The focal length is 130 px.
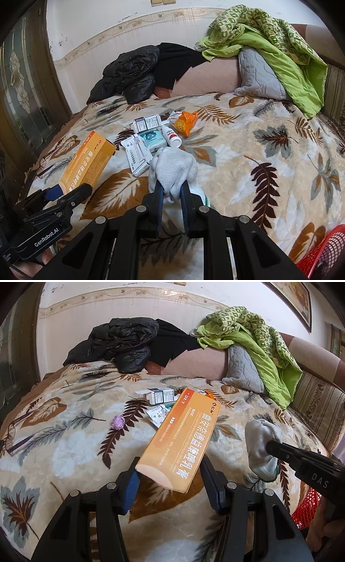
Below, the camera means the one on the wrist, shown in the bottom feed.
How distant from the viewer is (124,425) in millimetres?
266

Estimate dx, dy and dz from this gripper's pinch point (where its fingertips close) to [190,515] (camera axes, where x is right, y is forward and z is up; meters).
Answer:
(0.024, 0.013, -0.083)

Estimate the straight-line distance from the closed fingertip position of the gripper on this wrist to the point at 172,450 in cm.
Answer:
2.7

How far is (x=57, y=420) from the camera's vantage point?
0.238 metres

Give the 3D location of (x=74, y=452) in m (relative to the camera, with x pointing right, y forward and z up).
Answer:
(-0.169, 0.184, -0.048)

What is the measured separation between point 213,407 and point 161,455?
7.5 centimetres

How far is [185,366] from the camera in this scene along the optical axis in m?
0.658

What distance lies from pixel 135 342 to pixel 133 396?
1.121 ft

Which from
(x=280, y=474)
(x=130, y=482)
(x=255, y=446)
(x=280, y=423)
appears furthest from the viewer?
(x=280, y=423)

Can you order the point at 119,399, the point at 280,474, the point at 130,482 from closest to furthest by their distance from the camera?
the point at 130,482
the point at 280,474
the point at 119,399

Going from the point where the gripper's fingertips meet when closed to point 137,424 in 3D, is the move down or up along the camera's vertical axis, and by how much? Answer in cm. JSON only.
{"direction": "up", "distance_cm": 3.7}

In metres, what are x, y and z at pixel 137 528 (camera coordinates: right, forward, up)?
(-0.041, 0.120, -0.124)

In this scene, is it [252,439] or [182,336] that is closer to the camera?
[252,439]

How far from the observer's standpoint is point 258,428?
0.151m

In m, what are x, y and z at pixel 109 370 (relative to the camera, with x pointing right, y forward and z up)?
(-0.276, 0.508, 0.244)

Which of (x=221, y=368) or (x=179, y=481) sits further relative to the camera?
(x=221, y=368)

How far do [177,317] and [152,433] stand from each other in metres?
0.892

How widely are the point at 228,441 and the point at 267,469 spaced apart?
0.138 metres

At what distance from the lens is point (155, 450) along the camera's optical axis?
105 millimetres

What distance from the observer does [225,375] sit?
0.735m

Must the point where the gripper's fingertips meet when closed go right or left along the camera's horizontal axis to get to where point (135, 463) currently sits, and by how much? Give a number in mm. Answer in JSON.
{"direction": "left", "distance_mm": 29}

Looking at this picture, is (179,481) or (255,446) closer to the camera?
(179,481)

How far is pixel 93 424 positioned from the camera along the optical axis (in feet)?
0.817

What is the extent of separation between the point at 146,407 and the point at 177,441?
0.810 feet

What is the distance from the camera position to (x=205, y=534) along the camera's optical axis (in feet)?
0.406

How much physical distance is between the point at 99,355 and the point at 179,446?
2.125 feet

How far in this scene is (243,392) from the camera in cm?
61.2
